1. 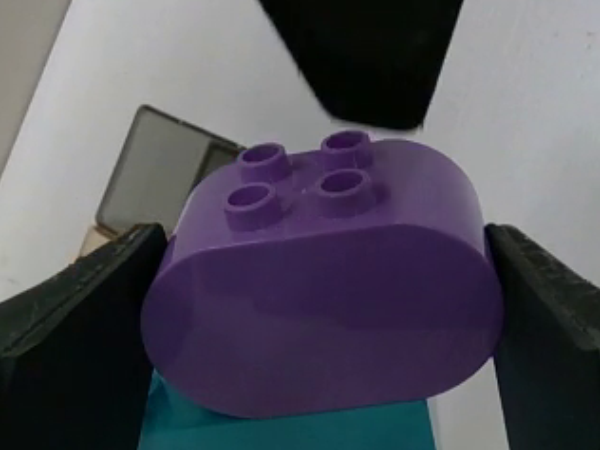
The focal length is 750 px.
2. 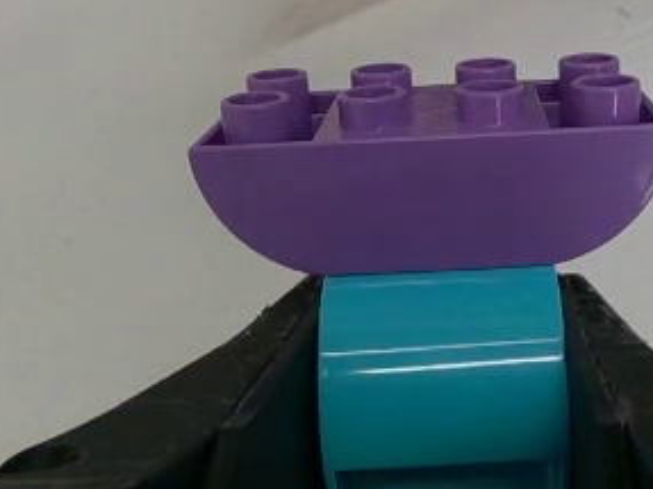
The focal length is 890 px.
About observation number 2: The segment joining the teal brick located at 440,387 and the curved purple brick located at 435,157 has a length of three centimetres.
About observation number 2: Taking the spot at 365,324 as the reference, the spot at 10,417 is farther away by twenty-seven centimetres.
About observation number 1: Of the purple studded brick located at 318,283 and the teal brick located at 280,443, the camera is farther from the teal brick.
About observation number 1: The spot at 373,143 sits fourteen centimetres from the camera.
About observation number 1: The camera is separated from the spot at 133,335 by thirteen centimetres.
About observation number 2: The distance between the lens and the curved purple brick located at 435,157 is eleven centimetres.
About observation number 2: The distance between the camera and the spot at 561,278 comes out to thirteen centimetres.
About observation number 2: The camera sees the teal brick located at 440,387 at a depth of eleven centimetres.
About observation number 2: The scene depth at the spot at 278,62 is thirty-five centimetres.
